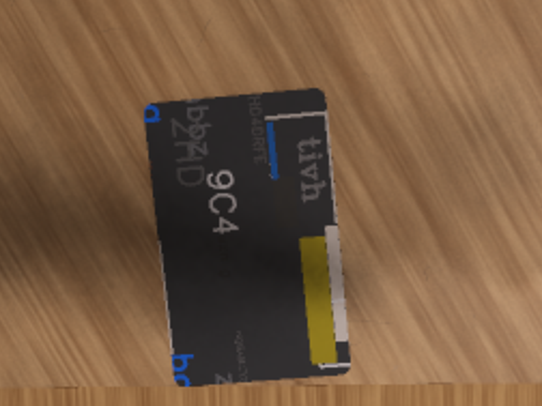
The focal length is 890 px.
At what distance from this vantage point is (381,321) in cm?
26.3

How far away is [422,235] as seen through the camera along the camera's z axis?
258 millimetres

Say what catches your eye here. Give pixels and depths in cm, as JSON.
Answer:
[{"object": "card", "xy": [248, 237], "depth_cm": 26.5}]

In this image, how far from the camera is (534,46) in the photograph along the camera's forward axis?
248mm

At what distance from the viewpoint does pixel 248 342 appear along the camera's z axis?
0.268 m

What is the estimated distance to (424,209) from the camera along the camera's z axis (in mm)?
258

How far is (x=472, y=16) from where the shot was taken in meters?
0.250

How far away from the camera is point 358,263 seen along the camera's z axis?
0.262m
